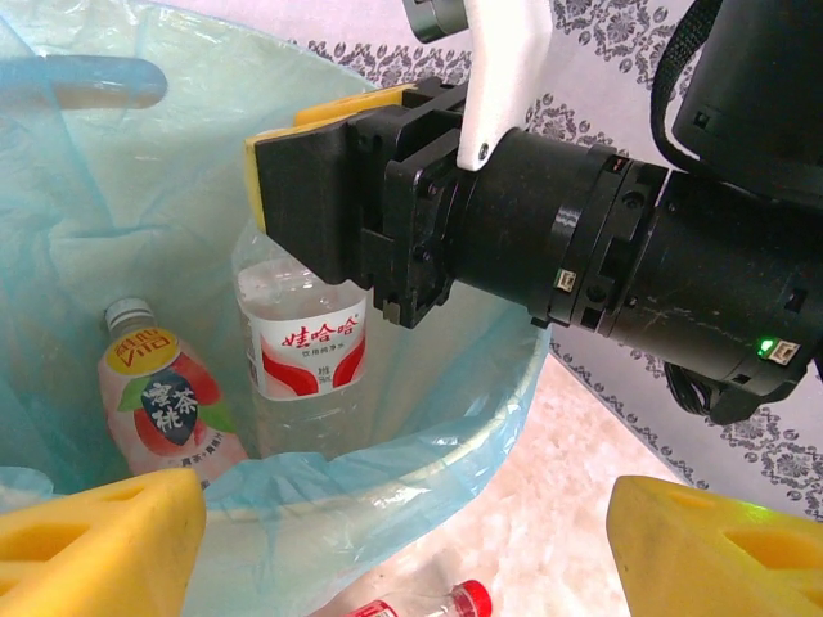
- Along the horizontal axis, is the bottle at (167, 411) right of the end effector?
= no
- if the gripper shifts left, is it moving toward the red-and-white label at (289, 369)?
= yes
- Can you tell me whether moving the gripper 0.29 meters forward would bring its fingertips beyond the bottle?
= yes
